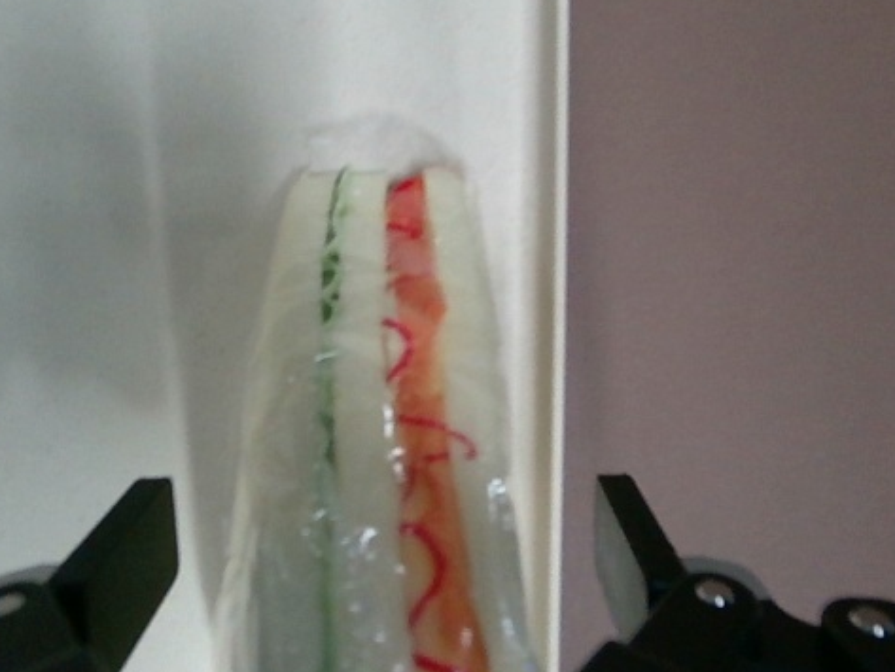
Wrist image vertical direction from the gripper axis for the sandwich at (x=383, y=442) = up
